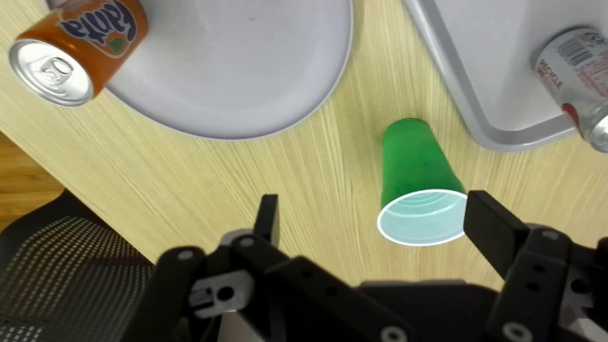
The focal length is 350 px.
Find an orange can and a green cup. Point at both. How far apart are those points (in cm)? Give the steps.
Orange can: at (70, 51), depth ≈ 23.1 cm
Green cup: at (421, 217), depth ≈ 37.5 cm
Gap in the image plane ≈ 31.0 cm
Depth gap = 37.5 - 23.1 = 14.4 cm
Straight-line distance = √(gap in the image plane² + depth gap²) = √(31.0² + 14.4²) = 34.2 cm
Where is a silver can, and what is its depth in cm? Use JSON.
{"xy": [571, 68], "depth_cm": 28.3}
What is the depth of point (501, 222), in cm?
12.9
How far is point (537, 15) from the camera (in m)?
0.300
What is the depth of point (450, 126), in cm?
39.4
